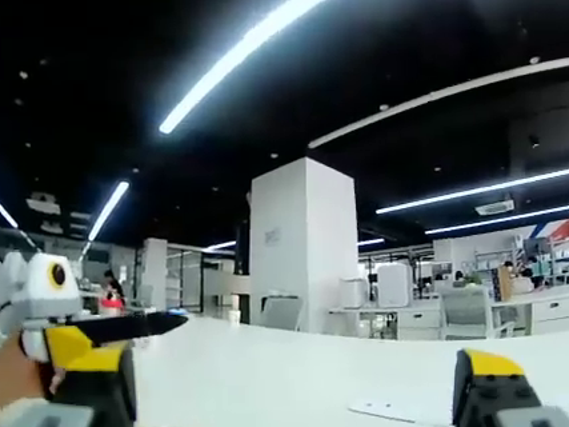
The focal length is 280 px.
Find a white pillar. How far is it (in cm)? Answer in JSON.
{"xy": [303, 230], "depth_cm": 331.3}
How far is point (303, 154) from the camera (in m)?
3.738
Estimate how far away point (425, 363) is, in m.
0.643
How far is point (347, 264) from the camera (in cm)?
373.0
